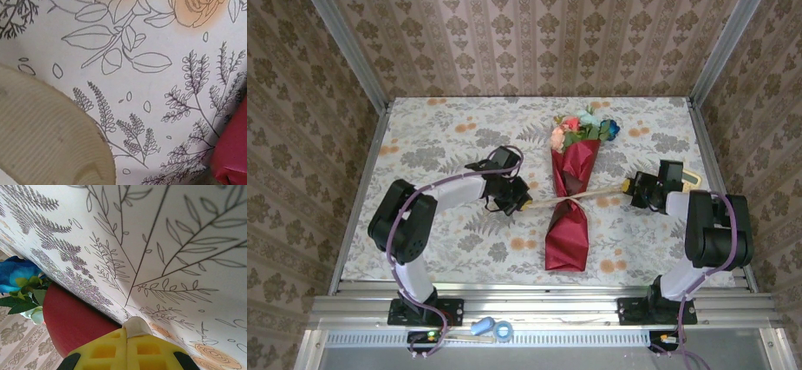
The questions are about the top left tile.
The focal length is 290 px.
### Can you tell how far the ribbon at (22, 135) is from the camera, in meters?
That's 0.073 m.

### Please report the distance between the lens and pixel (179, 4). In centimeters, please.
I'd say 11.0 cm.

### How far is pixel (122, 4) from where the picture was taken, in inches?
Depth: 3.8 in.

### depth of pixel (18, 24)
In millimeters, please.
80 mm or so.

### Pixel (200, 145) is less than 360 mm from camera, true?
Yes

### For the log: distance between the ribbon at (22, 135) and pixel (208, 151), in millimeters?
Somewhere around 135 mm.

